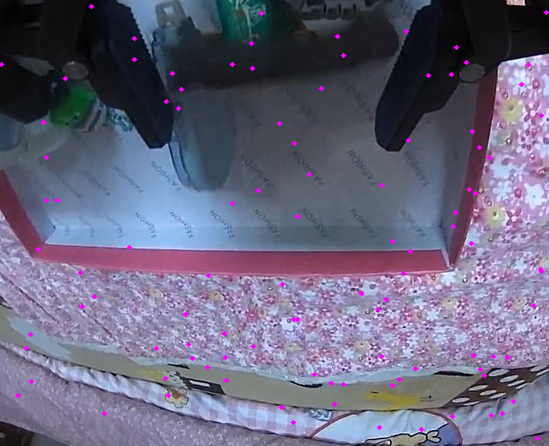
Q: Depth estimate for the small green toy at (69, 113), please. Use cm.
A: 15.2
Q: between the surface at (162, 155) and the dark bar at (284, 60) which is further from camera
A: surface at (162, 155)
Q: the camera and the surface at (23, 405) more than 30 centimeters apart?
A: Yes.
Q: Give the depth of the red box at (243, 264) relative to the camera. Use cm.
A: 19.3
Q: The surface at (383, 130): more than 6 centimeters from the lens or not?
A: Yes.
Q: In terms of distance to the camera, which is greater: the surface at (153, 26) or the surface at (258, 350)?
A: surface at (258, 350)
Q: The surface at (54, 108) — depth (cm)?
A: 14.6
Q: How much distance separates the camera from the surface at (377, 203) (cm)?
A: 18.1
